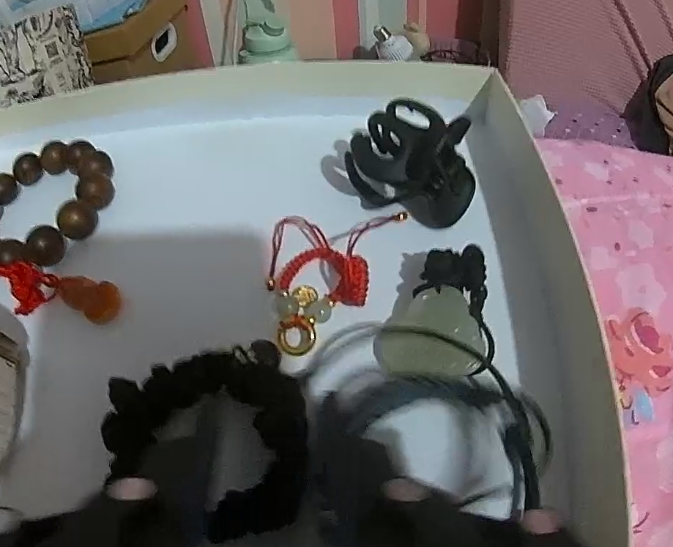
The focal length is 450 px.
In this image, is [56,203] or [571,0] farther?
[571,0]

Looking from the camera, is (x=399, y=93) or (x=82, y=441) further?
(x=399, y=93)

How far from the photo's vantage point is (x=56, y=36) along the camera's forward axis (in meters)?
0.404

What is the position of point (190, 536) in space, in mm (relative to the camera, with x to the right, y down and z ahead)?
(-24, 47, 68)

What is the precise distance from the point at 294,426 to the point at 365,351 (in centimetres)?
3.9

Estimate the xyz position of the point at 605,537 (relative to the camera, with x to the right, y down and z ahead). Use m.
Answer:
(0.076, 0.068, 0.090)

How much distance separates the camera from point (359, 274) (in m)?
0.160

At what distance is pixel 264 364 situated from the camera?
0.462ft

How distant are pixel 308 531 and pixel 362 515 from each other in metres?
0.054

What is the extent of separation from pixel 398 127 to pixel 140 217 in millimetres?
123

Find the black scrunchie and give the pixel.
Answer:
(221, 436)

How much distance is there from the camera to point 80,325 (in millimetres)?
161

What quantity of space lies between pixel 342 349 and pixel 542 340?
0.235 ft

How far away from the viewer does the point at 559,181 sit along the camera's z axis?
20.4 centimetres

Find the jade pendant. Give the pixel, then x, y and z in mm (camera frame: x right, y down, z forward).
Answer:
(433, 334), at (32, 19, 142)

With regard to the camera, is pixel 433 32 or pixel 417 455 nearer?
pixel 417 455

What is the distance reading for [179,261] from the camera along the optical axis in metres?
0.179

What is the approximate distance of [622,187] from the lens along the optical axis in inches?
7.84

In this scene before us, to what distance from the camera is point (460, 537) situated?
0.212 ft

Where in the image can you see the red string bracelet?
(316, 275)
